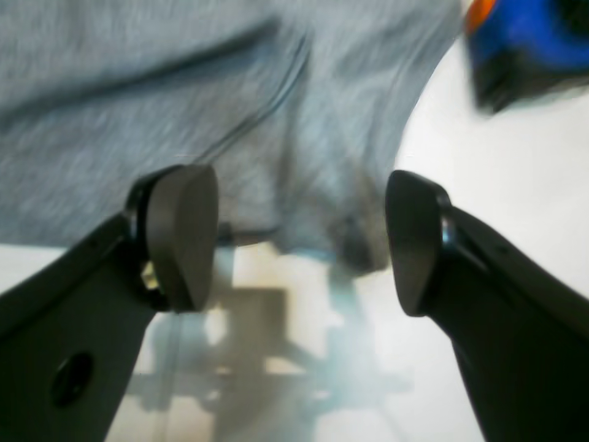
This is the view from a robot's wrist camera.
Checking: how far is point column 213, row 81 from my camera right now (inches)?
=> 7.9 inches.
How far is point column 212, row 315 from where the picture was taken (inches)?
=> Close to 8.2 inches.
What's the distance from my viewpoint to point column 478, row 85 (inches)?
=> About 8.5 inches.
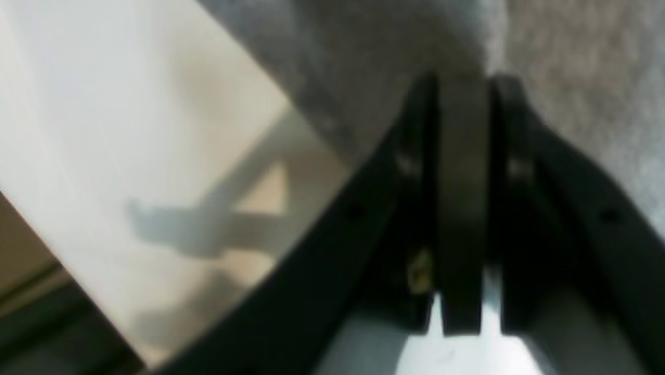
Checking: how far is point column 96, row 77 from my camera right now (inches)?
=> 8.2 inches.
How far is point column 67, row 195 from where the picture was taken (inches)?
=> Close to 9.0 inches.
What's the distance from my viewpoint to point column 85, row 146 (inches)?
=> About 8.6 inches.
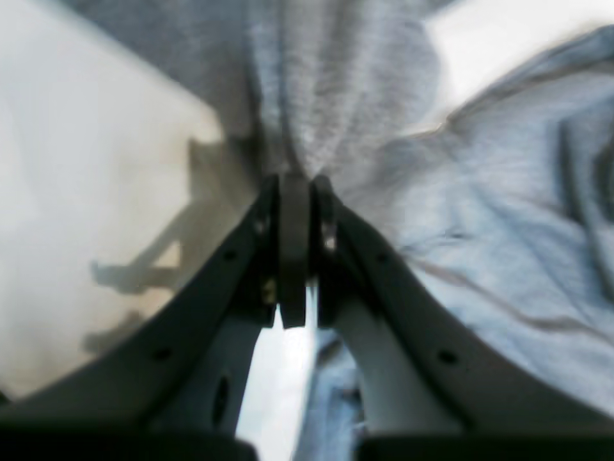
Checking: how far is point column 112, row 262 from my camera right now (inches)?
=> 8.3 inches.
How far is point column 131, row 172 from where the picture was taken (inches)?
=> Close to 7.8 inches.
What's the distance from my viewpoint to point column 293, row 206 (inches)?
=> About 3.8 inches.
